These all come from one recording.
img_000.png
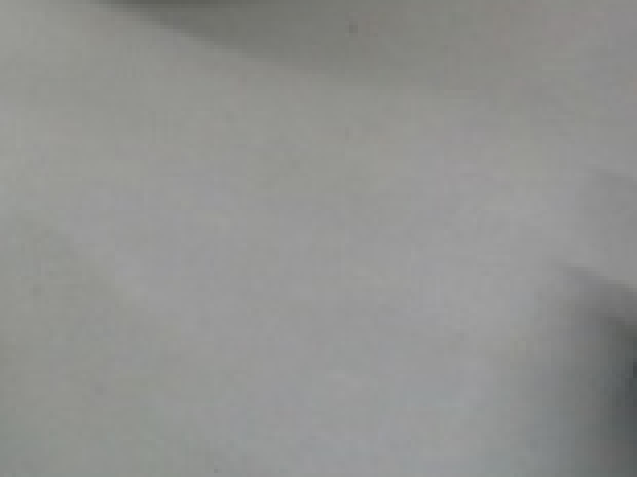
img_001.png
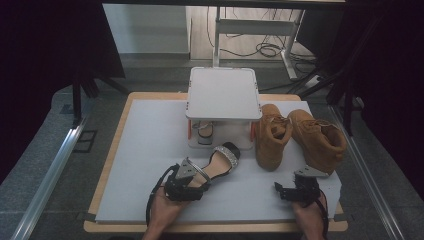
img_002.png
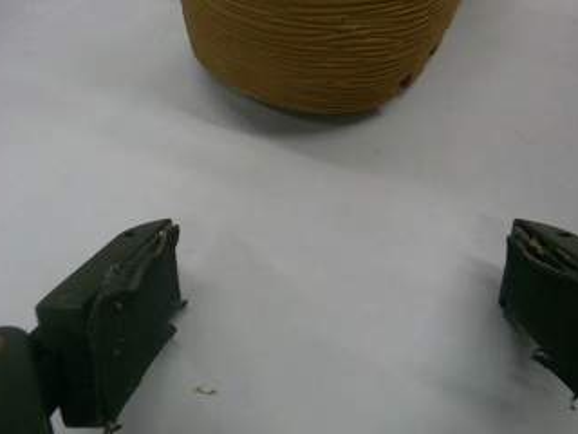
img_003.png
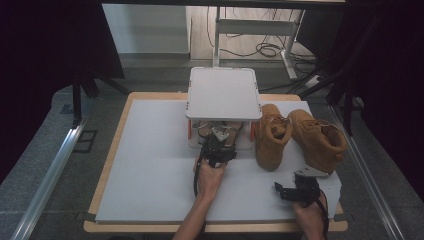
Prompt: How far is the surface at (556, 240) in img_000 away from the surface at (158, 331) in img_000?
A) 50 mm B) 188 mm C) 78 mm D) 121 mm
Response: A

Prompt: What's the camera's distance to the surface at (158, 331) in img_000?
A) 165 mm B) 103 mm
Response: B

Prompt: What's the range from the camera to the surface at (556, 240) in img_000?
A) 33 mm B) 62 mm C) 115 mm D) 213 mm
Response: C

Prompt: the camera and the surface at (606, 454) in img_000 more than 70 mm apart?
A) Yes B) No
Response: A

